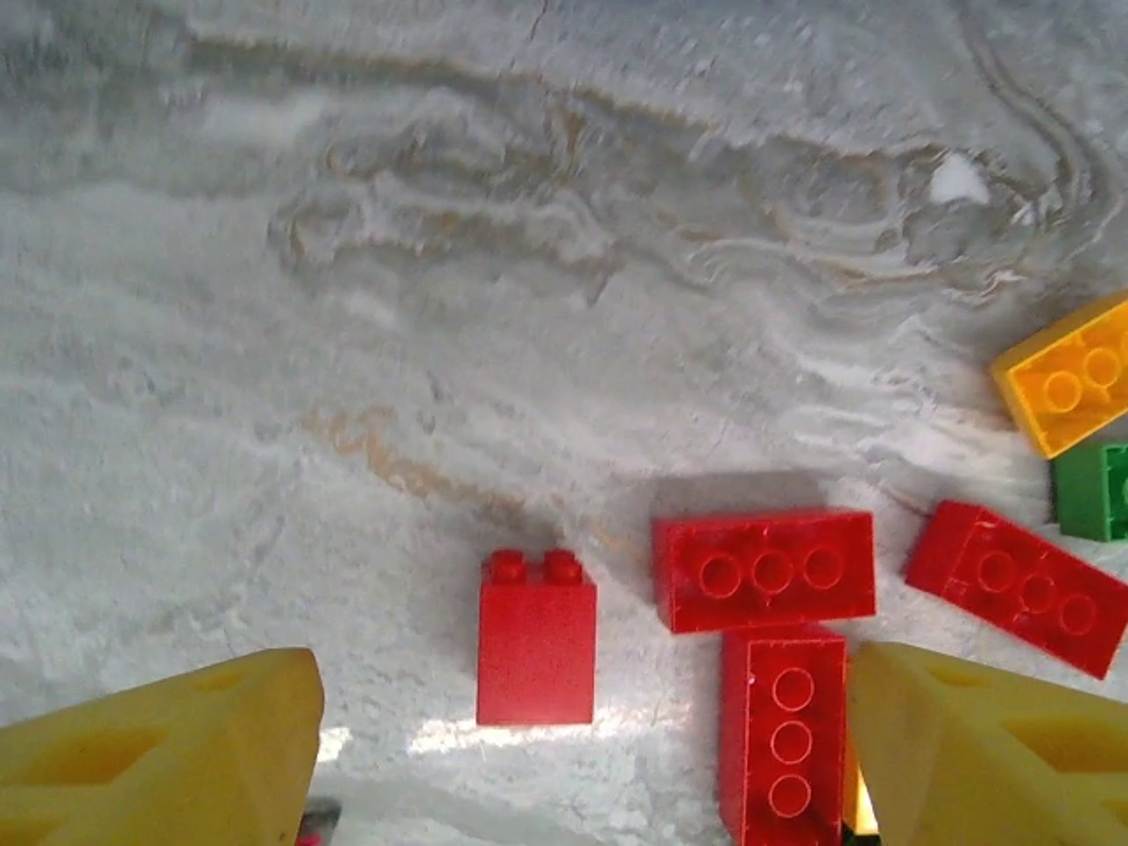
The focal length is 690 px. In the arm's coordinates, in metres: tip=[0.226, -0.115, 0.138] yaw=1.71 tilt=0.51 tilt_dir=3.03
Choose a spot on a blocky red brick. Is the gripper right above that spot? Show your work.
Blocky red brick: at (536, 635)
Where the gripper would land: (530, 564)
Offset right in the picture ≈ 0.001 m
Offset up in the picture ≈ -0.018 m
Picture right, in the arm's axes = (cos(yaw), sin(yaw)) = (cos(1.71), sin(1.71)) = (-0.139, 0.990)
Picture up, in the arm's axes = (-sin(yaw), cos(yaw)) = (-0.990, -0.139)
Move = offset right × picture right + offset up × picture up = 0.001 × (-0.139, 0.990) + (-0.018) × (-0.990, -0.139) = (0.018, 0.003) m
New position = tip + move = (0.226, -0.115) + (0.018, 0.003) = (0.244, -0.112) m
Distance to move = √(0.018² + 0.003²) = 0.018 m
Lined up (within 0.02 m)? 0.018 < 0.02, so yes
